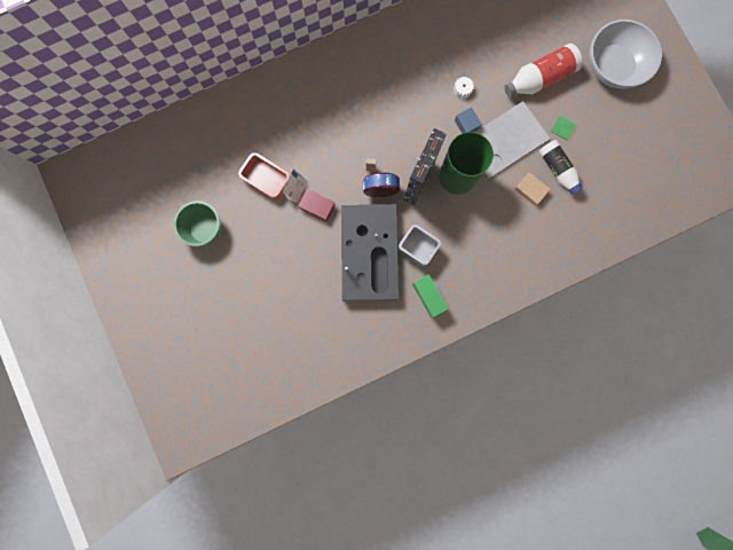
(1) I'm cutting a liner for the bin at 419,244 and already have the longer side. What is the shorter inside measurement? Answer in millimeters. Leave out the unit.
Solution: 57
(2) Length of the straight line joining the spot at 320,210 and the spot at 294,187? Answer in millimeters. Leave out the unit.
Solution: 79
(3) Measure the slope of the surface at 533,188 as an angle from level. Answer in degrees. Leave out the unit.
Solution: 0
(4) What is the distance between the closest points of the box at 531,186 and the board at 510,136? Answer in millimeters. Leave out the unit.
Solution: 41
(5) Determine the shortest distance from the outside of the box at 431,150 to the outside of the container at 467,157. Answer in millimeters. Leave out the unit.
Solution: 15
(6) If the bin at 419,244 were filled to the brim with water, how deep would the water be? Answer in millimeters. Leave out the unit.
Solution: 46
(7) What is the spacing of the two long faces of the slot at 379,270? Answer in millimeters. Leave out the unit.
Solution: 38
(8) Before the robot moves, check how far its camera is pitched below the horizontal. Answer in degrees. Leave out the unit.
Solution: 84
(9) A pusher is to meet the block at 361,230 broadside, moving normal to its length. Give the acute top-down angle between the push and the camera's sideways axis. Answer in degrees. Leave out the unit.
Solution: 2
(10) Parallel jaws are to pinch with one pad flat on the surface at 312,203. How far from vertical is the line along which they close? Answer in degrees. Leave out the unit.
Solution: 1
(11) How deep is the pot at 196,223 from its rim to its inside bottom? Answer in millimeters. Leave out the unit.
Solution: 56
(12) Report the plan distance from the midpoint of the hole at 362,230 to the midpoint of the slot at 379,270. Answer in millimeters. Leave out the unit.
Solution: 98
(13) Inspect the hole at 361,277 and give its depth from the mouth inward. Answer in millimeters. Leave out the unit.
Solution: 8
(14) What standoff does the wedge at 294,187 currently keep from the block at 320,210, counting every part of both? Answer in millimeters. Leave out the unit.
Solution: 11
